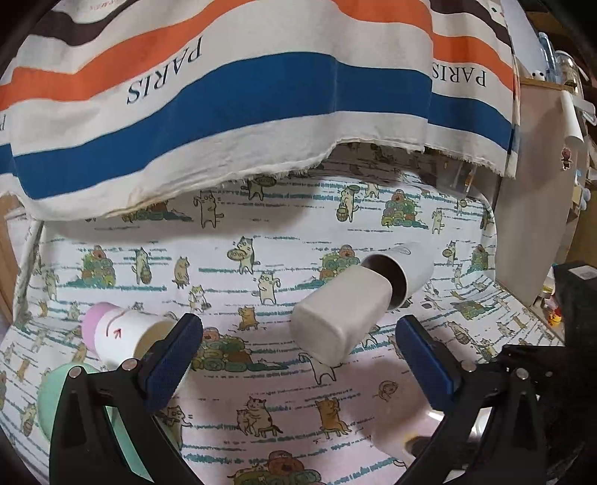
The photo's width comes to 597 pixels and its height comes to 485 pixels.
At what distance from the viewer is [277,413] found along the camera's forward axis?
0.161 m

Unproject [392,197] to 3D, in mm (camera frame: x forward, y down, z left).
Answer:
(336, -81, -151)

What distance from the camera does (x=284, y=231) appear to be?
32.0 cm

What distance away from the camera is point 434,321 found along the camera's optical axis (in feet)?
0.896

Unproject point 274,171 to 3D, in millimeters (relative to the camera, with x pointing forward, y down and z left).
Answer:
(192, -68, 20)

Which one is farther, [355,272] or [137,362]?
[355,272]

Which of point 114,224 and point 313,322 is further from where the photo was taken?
point 114,224

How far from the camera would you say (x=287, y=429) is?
0.484 ft

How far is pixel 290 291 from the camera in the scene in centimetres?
32.4

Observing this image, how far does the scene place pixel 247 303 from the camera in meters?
0.293

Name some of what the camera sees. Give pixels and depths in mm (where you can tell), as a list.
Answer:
- pink-and-white cup [119,335]: 128 mm
- white cup [402,275]
- cat-print cloth [298,410]: 166 mm
- beige cup [339,313]: 198 mm
- mint green cup [48,399]

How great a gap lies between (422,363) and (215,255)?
281 millimetres

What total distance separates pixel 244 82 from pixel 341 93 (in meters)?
0.132

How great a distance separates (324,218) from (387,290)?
140mm

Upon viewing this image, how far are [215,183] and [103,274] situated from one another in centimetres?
25.4

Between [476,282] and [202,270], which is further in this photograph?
[476,282]

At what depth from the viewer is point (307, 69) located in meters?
0.155

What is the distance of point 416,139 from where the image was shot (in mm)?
236
